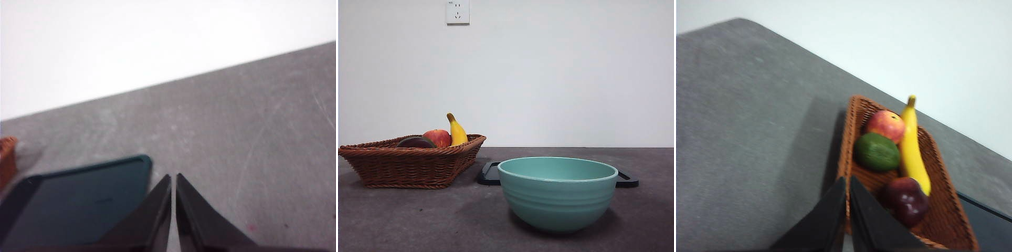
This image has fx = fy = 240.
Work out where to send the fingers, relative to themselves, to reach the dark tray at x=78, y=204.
14.4cm left / 17.4cm down / 19.3cm forward
